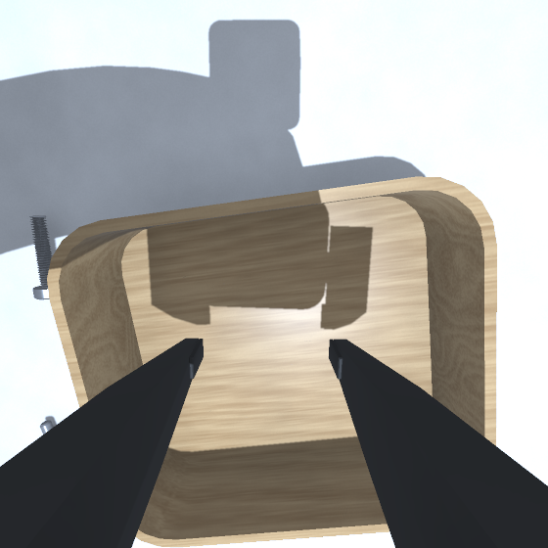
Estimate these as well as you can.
> Along the viewing direction, how far away is the bin at (273, 336)?
Depth: 19.0 cm.
> Tell me how far into the scene point (374, 264) sits, measured from the camera.
Somewhere near 17.9 cm.
> What distance is the bolt at (42, 255) from the camera at?
Around 17.8 cm.
> Can you estimate how far the bin at (273, 336) is from the bolt at (42, 255)?
I get 14.0 cm.
> Tell me if point (9, 154) is beyond 40 cm from the camera. (Y/N)
N
> how far away is point (429, 283) from the camera in this shot
Roughly 17.9 cm.
